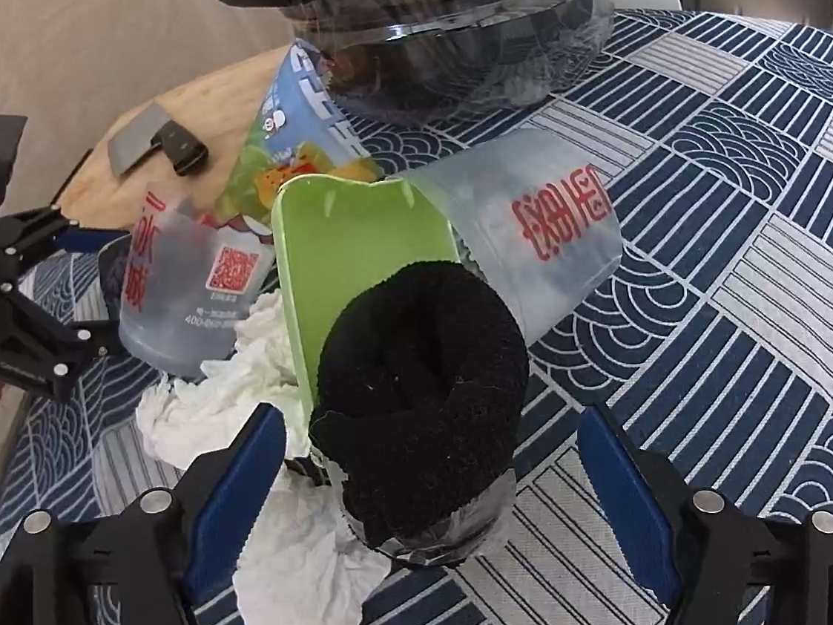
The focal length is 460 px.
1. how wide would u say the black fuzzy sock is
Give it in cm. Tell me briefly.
About 5.2 centimetres.
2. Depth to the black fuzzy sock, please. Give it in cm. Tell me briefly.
It's about 10.8 centimetres away.
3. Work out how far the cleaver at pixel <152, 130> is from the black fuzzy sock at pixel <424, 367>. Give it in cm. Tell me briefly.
Around 43.4 centimetres, point to point.
